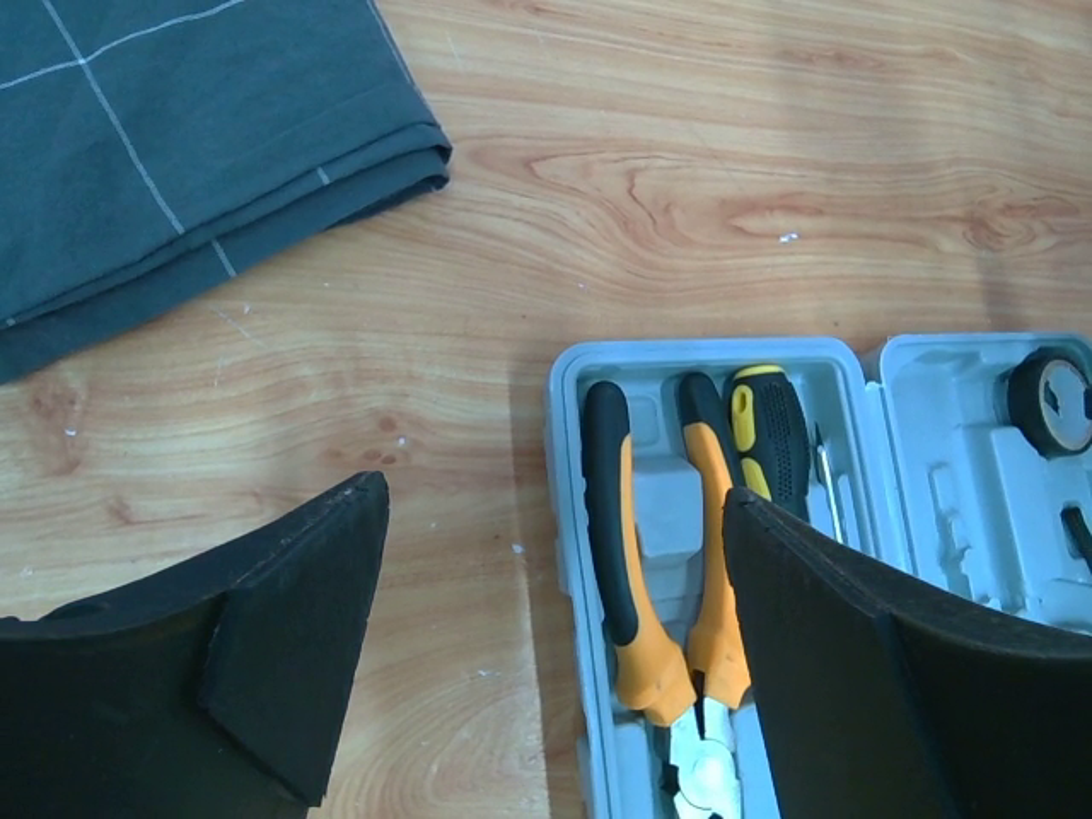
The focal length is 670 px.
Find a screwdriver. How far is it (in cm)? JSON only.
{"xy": [768, 413], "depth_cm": 22.3}
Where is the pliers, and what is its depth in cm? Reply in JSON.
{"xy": [685, 700], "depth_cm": 19.9}
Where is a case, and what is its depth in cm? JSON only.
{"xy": [949, 499], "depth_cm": 26.3}
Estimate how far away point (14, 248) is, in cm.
16.7
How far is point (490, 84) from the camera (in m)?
0.246
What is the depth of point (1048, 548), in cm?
26.3
